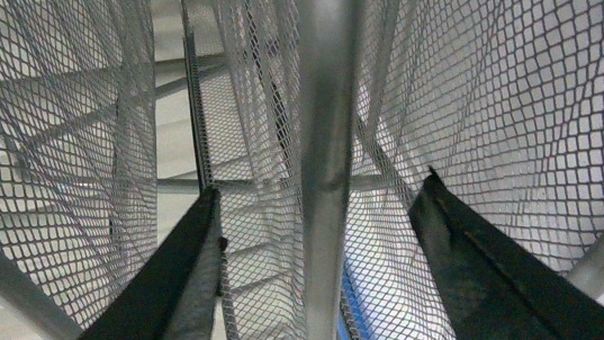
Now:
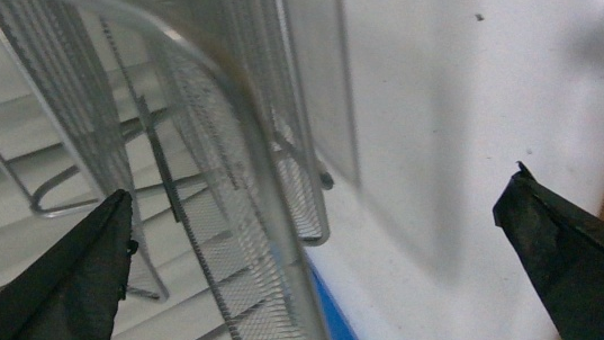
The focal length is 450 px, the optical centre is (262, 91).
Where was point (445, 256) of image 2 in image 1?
out of view
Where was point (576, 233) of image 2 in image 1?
on the gripper
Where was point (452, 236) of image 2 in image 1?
out of view
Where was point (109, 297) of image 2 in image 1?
on the gripper
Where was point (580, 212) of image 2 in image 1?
on the gripper
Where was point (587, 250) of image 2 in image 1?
on the gripper
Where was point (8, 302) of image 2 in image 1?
on the gripper
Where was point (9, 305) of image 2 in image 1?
on the gripper
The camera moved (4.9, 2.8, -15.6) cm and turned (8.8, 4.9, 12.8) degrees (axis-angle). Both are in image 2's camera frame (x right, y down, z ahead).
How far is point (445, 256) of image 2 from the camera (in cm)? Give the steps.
Same point in image 1: out of view, so can't triangulate
Depth by eye ≈ 22.4 cm
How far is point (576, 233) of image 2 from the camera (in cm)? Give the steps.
Same point in image 1: it moves with the camera, so can't triangulate
Depth by eye ≈ 8.1 cm
